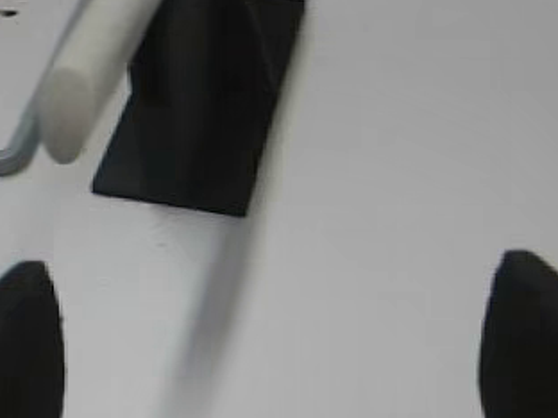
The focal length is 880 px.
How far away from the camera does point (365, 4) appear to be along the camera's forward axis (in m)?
0.512

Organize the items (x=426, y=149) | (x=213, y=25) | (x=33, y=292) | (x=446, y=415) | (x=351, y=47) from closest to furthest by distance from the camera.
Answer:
(x=33, y=292) → (x=446, y=415) → (x=213, y=25) → (x=426, y=149) → (x=351, y=47)

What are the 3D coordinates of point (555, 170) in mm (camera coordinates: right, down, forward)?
(139, -20, 442)

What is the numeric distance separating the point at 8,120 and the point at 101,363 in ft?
0.476

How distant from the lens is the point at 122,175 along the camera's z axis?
1.417 ft

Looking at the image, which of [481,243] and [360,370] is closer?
[360,370]

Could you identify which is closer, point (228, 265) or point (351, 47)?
point (228, 265)

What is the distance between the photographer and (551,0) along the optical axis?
20.28 inches

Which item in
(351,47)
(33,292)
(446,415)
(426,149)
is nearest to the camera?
(33,292)

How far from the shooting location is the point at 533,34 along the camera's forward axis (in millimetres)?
498

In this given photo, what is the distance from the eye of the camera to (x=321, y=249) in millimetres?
414

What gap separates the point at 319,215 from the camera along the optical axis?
0.425 m

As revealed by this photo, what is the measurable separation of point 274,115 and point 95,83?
7.65 inches

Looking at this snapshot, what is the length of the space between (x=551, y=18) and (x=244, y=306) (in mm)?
258

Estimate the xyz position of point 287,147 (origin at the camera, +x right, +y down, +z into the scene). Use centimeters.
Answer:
(0.4, -3.2, 44.9)

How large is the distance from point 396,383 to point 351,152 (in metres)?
0.125

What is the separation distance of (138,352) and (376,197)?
13.6 centimetres

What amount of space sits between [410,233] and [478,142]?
0.228ft

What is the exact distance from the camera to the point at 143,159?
39.8 centimetres

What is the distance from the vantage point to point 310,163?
44.3cm

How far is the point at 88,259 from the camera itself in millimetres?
410

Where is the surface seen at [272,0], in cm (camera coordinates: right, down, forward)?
(-0.4, -12.2, 50.6)

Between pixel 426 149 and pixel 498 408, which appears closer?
pixel 498 408
